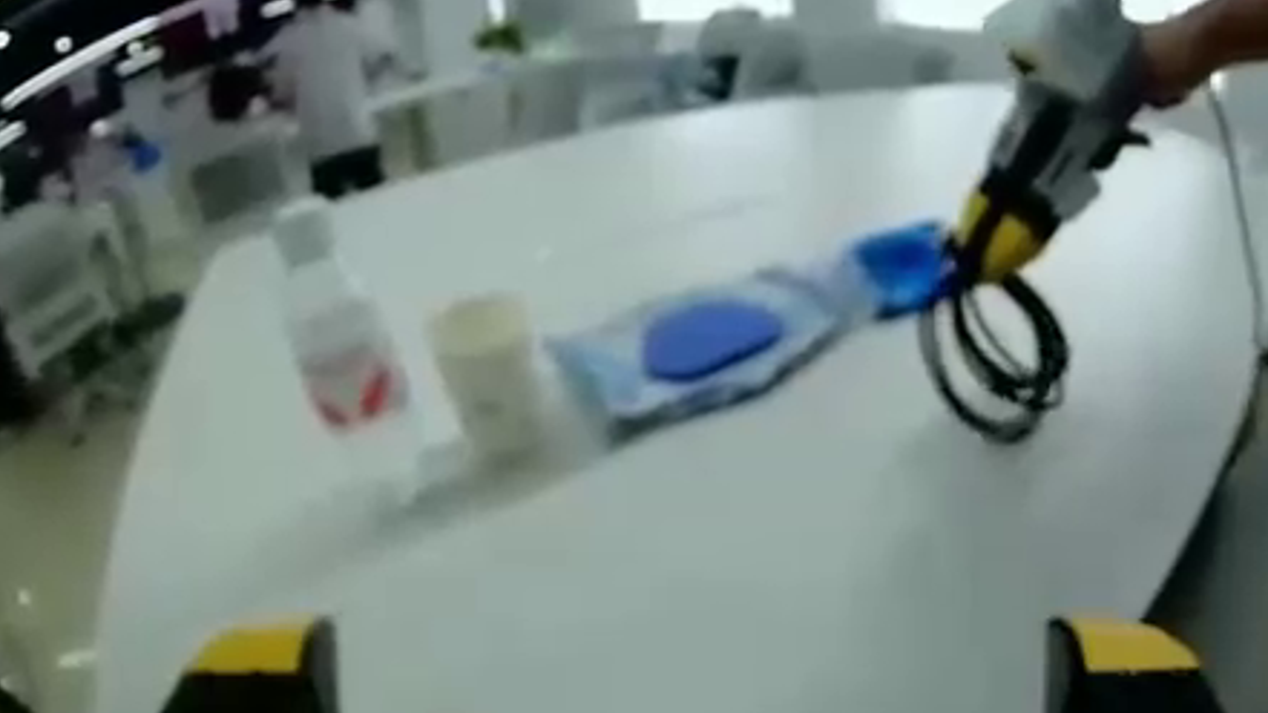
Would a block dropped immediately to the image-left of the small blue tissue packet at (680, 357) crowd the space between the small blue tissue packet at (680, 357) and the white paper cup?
yes
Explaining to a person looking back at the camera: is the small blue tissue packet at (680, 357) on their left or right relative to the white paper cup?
left
